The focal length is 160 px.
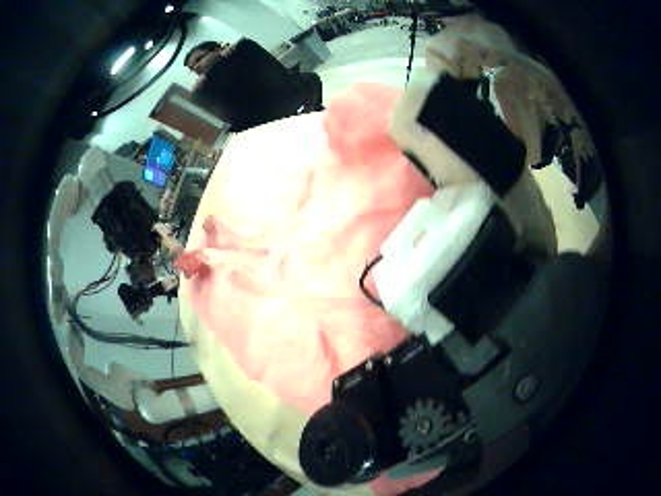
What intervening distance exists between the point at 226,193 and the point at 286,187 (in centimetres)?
22.9

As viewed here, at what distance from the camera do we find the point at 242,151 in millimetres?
351

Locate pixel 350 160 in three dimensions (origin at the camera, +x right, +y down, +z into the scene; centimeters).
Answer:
(2.9, -9.9, 17.0)

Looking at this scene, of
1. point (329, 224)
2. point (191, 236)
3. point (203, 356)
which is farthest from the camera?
point (191, 236)

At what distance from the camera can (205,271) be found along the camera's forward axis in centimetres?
30.9

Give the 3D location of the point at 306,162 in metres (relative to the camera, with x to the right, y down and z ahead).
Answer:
(-0.027, -0.118, 0.209)

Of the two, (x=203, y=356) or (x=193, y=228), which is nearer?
(x=203, y=356)

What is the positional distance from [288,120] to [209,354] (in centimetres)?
57.3

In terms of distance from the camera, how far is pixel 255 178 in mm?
275

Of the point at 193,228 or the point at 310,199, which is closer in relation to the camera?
the point at 310,199

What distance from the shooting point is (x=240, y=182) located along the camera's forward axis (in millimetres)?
306

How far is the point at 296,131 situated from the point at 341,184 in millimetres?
171

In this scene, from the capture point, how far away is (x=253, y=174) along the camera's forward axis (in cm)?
28.4

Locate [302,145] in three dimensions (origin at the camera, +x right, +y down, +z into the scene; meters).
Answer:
(-0.037, -0.157, 0.222)

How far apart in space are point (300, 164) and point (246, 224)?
5.37 inches

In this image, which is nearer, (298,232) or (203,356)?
(298,232)

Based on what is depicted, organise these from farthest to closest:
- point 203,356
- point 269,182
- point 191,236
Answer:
point 191,236, point 203,356, point 269,182

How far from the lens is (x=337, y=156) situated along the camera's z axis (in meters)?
0.18

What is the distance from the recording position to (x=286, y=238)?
198mm

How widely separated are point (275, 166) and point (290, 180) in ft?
0.20

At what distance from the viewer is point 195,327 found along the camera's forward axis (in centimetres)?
33.6

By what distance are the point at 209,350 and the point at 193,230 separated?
1.336ft

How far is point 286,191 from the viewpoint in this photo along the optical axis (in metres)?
0.22
